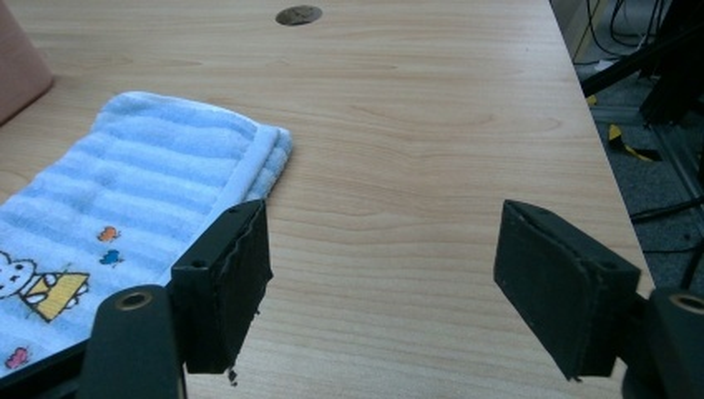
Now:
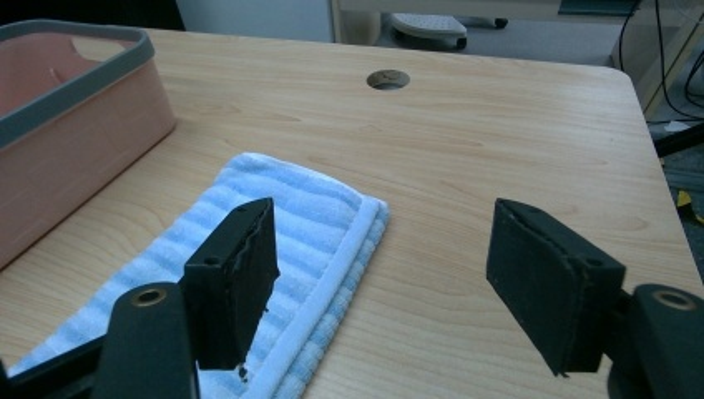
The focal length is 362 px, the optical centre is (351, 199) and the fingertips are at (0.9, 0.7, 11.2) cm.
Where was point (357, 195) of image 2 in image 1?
[252, 123]
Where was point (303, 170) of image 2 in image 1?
[188, 103]
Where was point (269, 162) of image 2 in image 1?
[150, 99]
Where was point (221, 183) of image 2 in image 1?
[97, 130]
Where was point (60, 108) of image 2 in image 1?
out of view
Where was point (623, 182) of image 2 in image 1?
[538, 87]
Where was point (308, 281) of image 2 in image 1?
[193, 219]
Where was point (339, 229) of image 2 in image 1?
[230, 160]
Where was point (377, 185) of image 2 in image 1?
[283, 117]
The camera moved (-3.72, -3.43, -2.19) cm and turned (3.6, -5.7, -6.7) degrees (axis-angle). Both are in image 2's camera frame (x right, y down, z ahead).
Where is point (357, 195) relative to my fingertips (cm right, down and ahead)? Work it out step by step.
Match in image 1: (252, 123)
Lens distortion: small
With the camera's turn undone = (252, 123) rotated by (-3.6, 5.7, 6.7) degrees = (299, 139)
Disparity in x = 299 - 357 = -58 px
Pixels from centre = 299 - 351 = -52 px
Depth = (focal length * move right - pixels from centre * move ahead) / disparity = (362 * (-3.72) - (-52) * (-2.19)) / (-58) = (-1346.64 - 113.88) / (-58) = -1460.52 / (-58) = 25.2 cm
Right of the camera = (x - centre x) * depth / focal length = (357 - 351) * 25.2 / 362 = 0.4 cm
Down from the camera = (y - centre y) * depth / focal length = (195 - 199) * 25.2 / 362 = -0.3 cm
Offset = (right, down, depth) - fingertips = (0.4, -0.3, 25.2) - (0.9, 0.7, 11.2) = (-0.5, -1.0, 14.0) cm
If I closed now, would that point be between the fingertips? no
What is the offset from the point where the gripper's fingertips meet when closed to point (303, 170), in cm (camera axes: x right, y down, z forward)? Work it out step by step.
Match in image 1: (188, 103)
Lens distortion: small
With the camera's turn undone = (188, 103) rotated by (-3.6, 5.7, 6.7) degrees = (242, 115)
Disparity in x = 242 - 303 = -61 px
Pixels from centre = 242 - 351 = -109 px
Depth = (focal length * move right - pixels from centre * move ahead) / disparity = (362 * (-3.72) - (-109) * (-2.19)) / (-61) = (-1346.64 - 238.71) / (-61) = -1585.35 / (-61) = 26.0 cm
Right of the camera = (x - centre x) * depth / focal length = (303 - 351) * 26.0 / 362 = -3.4 cm
Down from the camera = (y - centre y) * depth / focal length = (170 - 199) * 26.0 / 362 = -2.1 cm
Offset = (right, down, depth) - fingertips = (-3.4, -2.1, 26.0) - (0.9, 0.7, 11.2) = (-4.3, -2.8, 14.8) cm
If I closed now, would that point be between the fingertips? no
